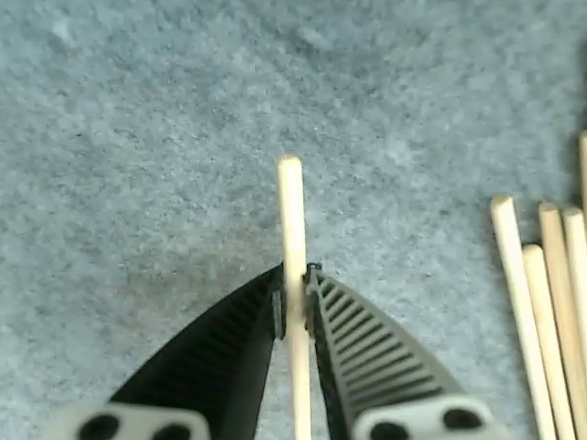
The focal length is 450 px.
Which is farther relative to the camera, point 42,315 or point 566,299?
point 42,315

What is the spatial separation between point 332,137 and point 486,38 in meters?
0.04

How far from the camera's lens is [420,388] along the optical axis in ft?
0.28

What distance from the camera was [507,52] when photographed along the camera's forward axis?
10.1cm

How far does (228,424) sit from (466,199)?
0.275 ft

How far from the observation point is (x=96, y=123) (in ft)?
0.40

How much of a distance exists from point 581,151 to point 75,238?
5.79 inches

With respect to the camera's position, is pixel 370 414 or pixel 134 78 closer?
pixel 370 414

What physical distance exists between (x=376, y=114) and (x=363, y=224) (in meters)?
0.03

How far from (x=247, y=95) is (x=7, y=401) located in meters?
0.19

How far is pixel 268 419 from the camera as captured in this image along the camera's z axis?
0.19 m

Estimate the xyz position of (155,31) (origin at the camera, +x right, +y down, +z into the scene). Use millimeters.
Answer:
(-32, -44, 106)

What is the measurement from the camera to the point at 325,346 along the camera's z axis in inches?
4.01

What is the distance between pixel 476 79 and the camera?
0.10 metres

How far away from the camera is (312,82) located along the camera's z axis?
109mm

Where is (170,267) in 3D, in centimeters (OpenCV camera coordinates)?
(-4.0, 1.6, 15.0)

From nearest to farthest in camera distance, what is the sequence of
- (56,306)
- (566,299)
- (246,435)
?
(246,435), (566,299), (56,306)

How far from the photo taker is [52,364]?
0.19 metres

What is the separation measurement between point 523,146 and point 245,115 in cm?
7.1

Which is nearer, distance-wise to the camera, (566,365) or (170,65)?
(170,65)

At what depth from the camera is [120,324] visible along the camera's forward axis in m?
0.17

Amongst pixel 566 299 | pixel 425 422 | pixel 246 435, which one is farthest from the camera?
pixel 566 299

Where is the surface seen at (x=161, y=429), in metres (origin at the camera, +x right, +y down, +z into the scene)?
(-0.021, 0.034, 0.074)
